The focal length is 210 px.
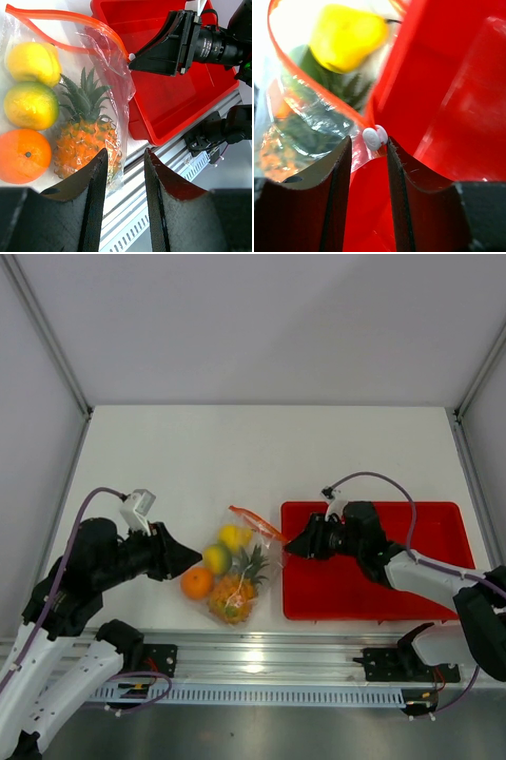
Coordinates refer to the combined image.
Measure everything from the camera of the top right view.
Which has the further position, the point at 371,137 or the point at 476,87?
the point at 476,87

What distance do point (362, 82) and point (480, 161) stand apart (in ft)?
0.54

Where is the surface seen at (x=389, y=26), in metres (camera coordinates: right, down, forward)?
(0.010, -0.114, 0.230)

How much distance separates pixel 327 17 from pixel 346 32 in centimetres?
2.7

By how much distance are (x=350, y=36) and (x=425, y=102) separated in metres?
0.11

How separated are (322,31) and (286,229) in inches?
8.60

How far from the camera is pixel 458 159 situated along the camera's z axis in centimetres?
19.0

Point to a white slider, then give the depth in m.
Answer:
[375,137], 0.140 m

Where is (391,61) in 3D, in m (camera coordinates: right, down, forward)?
(0.007, -0.043, 0.135)

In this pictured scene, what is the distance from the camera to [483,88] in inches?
6.86

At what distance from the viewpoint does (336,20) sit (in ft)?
0.70

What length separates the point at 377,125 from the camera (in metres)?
0.14

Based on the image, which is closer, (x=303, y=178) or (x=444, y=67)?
(x=303, y=178)

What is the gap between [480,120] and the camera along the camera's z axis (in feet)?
0.58

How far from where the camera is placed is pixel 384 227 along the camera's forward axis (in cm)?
24.2

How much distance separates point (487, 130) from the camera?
0.17m

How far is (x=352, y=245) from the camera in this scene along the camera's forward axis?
232mm

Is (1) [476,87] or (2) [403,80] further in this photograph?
(1) [476,87]
